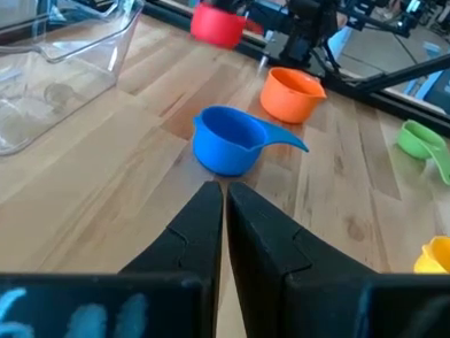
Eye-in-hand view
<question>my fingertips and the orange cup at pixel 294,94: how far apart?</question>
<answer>42.2 cm</answer>
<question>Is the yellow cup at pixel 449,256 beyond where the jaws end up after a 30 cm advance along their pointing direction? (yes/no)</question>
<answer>No</answer>
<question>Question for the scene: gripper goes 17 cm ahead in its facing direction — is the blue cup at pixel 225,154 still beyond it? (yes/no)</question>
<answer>Yes</answer>
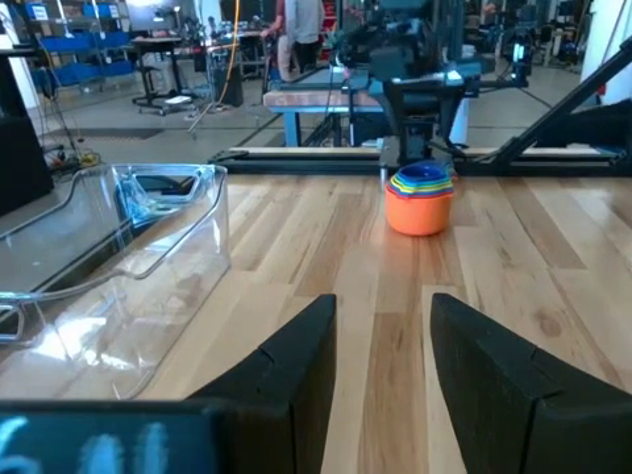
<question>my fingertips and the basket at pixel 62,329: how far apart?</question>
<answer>29.6 cm</answer>
